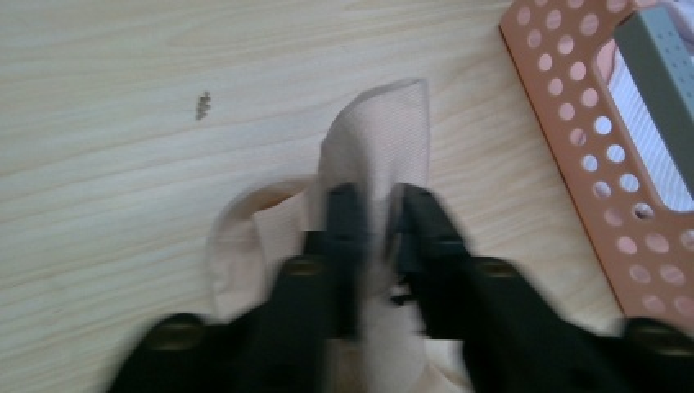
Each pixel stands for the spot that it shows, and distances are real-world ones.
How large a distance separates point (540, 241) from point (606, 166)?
5.0 cm

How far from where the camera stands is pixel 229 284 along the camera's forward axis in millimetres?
166

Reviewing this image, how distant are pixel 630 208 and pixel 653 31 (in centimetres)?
8.1

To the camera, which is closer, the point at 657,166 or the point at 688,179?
the point at 688,179

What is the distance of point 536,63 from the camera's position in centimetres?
20.1

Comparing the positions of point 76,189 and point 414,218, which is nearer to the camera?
point 414,218

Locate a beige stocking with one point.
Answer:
[385, 130]

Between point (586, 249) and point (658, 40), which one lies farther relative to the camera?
point (586, 249)

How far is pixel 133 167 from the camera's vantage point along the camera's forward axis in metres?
0.170

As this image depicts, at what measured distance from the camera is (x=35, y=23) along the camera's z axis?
178 millimetres

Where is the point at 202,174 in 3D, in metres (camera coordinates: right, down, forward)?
(-0.072, -0.011, 0.175)

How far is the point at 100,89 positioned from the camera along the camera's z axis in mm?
176

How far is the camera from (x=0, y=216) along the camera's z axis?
0.514ft

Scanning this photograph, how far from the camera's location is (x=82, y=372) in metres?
0.149

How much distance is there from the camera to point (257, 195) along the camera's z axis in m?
0.177

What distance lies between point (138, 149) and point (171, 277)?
64mm

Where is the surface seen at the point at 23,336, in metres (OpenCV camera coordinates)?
(-0.136, 0.059, 0.149)

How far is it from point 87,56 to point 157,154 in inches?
2.50
